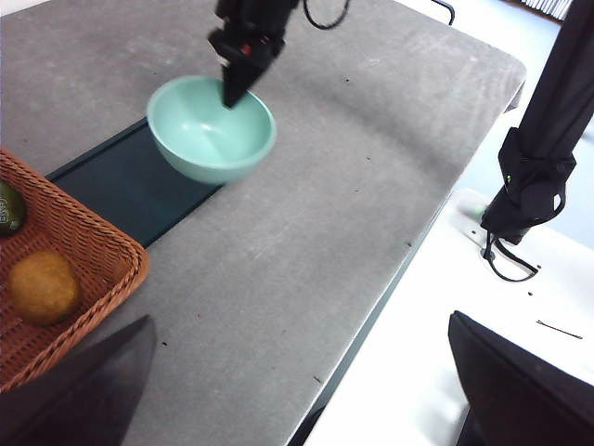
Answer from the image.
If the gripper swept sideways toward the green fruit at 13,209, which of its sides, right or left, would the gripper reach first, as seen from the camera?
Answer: right
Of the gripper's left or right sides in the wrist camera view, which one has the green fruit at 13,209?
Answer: left
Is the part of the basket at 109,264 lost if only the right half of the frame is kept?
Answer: yes
